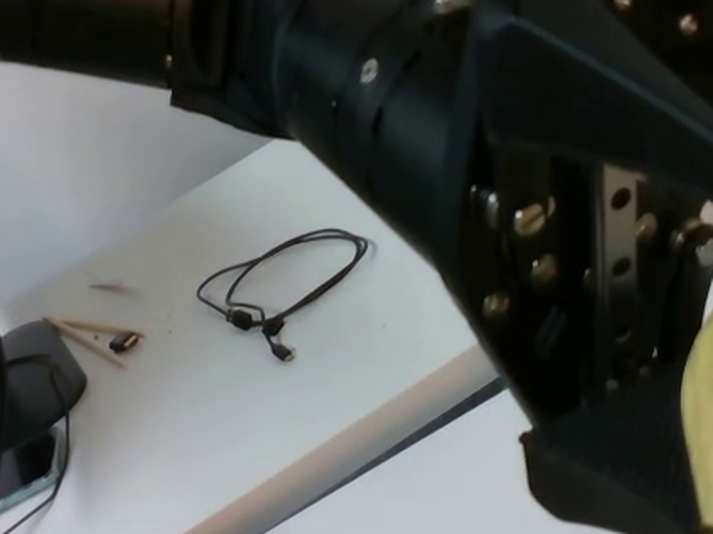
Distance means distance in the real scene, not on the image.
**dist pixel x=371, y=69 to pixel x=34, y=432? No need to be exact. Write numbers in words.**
sixty-nine centimetres

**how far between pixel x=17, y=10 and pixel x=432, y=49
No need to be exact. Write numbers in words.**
fourteen centimetres

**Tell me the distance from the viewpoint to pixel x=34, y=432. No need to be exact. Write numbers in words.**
eighty-two centimetres

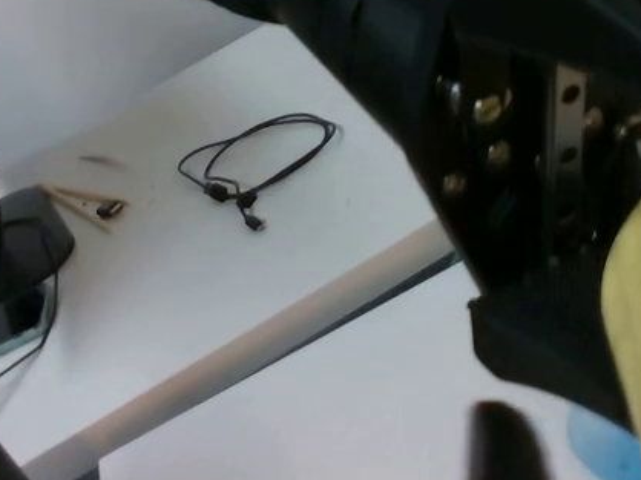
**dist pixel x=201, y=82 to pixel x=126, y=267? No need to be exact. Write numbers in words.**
thirty-five centimetres

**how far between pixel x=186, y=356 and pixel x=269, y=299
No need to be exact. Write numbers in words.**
seven centimetres

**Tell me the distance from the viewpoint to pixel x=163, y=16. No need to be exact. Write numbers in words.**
one hundred twenty-nine centimetres

